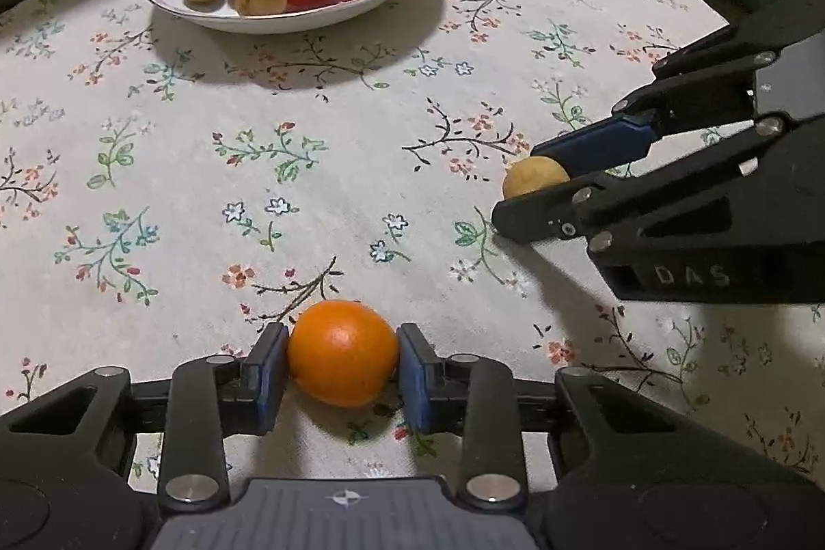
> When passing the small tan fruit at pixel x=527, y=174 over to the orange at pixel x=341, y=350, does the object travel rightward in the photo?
no
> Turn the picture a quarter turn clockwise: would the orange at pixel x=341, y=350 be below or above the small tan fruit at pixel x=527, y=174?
above
